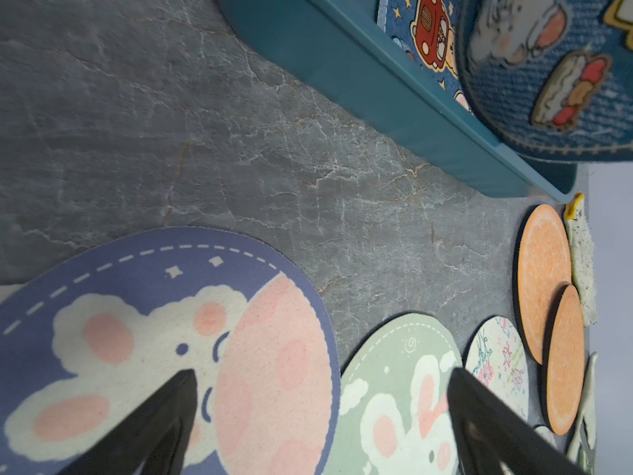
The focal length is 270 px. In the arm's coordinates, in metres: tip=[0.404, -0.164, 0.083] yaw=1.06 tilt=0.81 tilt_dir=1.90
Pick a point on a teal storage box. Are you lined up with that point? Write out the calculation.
Teal storage box: at (324, 38)
Where the gripper would land, going straight down: (250, 342)
Gap right in the image ~ 0.011 m
Gap up in the image ~ 0.136 m
Image right, in the arm's axes = (cos(yaw), sin(yaw)) = (cos(1.06), sin(1.06)) = (0.489, 0.872)
Image up, in the arm's axes = (-sin(yaw), cos(yaw)) = (-0.872, 0.489)
Move = gap right * image right + gap up * image up = 0.011 * (0.489, 0.872) + 0.136 * (-0.872, 0.489) = (-0.113, 0.076) m
Goal = tip + move = (0.404, -0.164) + (-0.113, 0.076) = (0.291, -0.088) m
Length of the move = sqrt((-0.113)**2 + 0.076**2) = 0.136 m
Lined up (within 0.02 m)? 0.136 >= 0.02, so no
